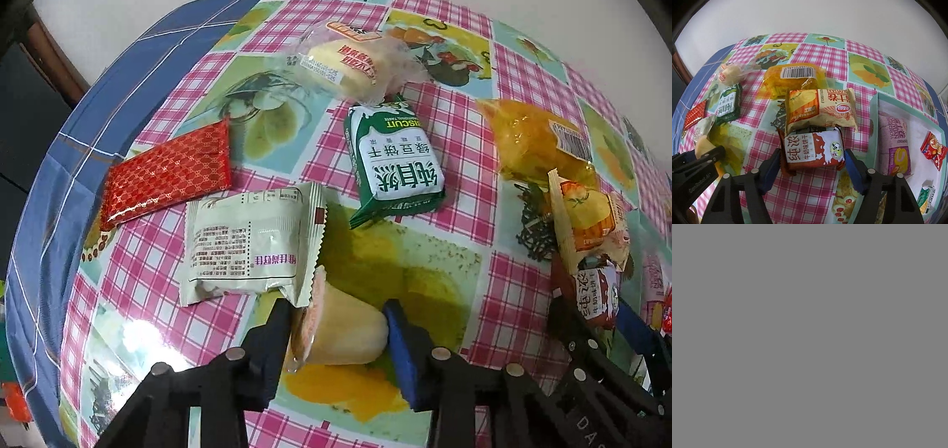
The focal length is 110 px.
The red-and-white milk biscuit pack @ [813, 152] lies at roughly 10.7 centimetres from the camera.
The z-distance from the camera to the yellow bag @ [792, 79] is 13.2 centimetres.
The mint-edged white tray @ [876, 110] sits 12.7 centimetres from the camera.
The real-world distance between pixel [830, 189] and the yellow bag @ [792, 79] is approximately 15.0 centimetres.
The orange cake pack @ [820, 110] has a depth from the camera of 11.4 centimetres.
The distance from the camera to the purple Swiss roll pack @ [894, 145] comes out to 9.8 centimetres.
